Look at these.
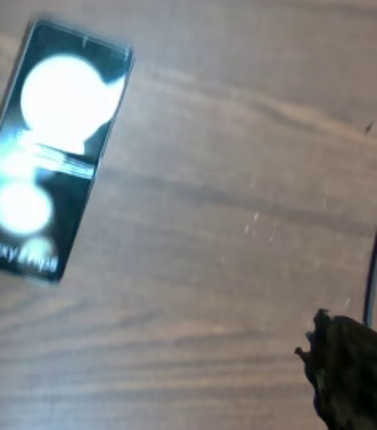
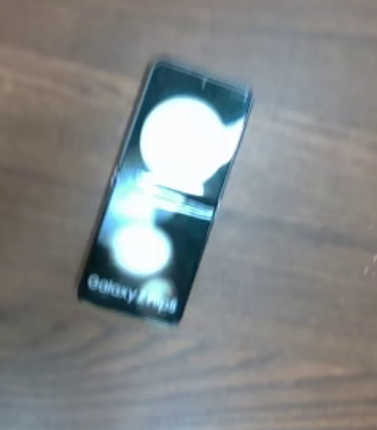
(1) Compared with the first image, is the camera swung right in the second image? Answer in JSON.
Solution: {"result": "no"}
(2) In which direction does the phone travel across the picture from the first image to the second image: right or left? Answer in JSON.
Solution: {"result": "right"}
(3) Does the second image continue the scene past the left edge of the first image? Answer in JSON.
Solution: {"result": "yes"}
